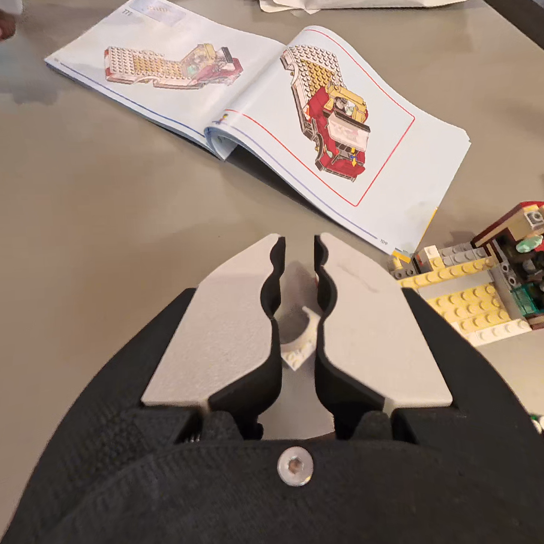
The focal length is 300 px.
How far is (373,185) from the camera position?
0.216 m

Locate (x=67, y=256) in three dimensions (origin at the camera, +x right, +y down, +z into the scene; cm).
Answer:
(-13.6, -1.2, 22.2)

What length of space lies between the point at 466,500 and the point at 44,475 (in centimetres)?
7.0

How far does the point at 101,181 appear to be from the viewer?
0.240 m

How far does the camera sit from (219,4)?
30.0 centimetres

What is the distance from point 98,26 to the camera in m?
0.295

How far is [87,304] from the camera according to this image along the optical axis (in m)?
0.210

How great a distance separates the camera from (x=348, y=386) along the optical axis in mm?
67

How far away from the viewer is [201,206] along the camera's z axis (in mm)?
227

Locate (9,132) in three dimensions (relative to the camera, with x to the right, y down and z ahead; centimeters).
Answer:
(-20.7, -11.4, 26.1)

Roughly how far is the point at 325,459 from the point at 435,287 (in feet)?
0.498

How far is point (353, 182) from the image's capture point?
0.706ft

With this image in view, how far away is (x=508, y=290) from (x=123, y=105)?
31.8cm

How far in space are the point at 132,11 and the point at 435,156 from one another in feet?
1.054

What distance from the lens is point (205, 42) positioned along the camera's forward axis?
279mm

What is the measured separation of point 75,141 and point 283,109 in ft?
0.560

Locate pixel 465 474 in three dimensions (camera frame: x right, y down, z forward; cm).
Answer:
(3.2, 3.3, 4.7)

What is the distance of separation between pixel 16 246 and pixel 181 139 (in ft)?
0.452
